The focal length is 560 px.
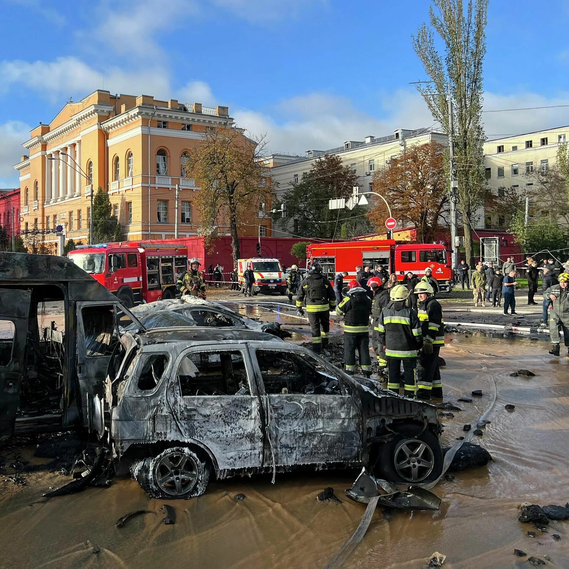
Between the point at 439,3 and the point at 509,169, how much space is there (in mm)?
36937

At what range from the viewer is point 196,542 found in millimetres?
4164

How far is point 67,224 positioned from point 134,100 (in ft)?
51.3

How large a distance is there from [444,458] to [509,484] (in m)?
0.67

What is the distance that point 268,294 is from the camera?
1277 inches

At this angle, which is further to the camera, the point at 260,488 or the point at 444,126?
the point at 444,126

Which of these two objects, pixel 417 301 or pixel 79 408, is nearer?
pixel 79 408

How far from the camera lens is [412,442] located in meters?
5.21

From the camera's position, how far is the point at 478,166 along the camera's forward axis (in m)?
34.3

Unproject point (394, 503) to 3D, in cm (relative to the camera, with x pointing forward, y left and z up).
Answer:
(470, -93, -185)

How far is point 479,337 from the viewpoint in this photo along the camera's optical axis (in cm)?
1507

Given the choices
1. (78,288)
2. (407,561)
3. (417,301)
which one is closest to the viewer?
(407,561)

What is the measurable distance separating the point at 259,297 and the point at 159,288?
7458 mm

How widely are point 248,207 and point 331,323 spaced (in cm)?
2286

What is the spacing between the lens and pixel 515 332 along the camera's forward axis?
51.5 ft

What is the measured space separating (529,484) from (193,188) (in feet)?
162

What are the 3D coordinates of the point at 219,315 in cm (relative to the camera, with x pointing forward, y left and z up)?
(1068, 125, -59)

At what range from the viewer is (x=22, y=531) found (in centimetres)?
429

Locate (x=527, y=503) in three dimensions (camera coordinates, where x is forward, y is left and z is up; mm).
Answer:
(4918, -2149, -1939)

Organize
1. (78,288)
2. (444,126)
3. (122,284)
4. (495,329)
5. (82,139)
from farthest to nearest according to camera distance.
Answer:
(82,139), (444,126), (122,284), (495,329), (78,288)

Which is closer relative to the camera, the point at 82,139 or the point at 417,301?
the point at 417,301

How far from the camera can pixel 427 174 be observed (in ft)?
147

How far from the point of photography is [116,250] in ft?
67.8
